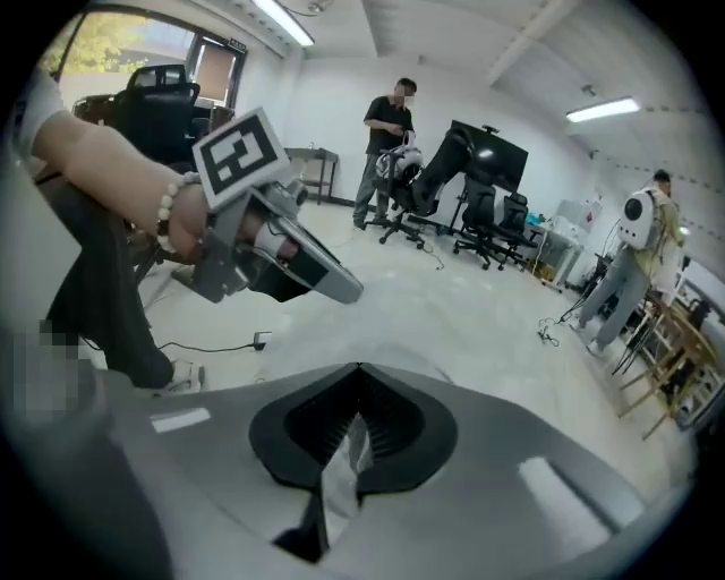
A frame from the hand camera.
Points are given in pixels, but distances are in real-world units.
- how far apart the spot at <513, 232> and the spot at <253, 365>
Answer in a sentence.
- Measured in 3D, the distance from the spot at <513, 232> to the spot at <253, 365> is 228.8 centimetres.
- Along the viewing direction, how far away is the spot at <266, 228>? Answer in a sentence.
- Along the camera's viewing axis, the spot at <266, 228> is 11.7 centimetres out.
- i need the depth for the spot at <513, 232>
Answer in a sentence.
- The spot at <513, 232> lies at roughly 140.9 centimetres from the camera.
- What distance separates the spot at <298, 256> from the camera? Answer in a sentence.
- In this image, the depth of the spot at <298, 256> is roughly 12.7 centimetres.
- Depth to the spot at <340, 151>, please. Answer in a sentence.
- The camera is separated from the spot at <340, 151> by 248.4 centimetres.
- How much distance separates the camera from the spot at <253, 365>? Answer in a sentence.
- The camera sees the spot at <253, 365> at a depth of 42.6 centimetres.
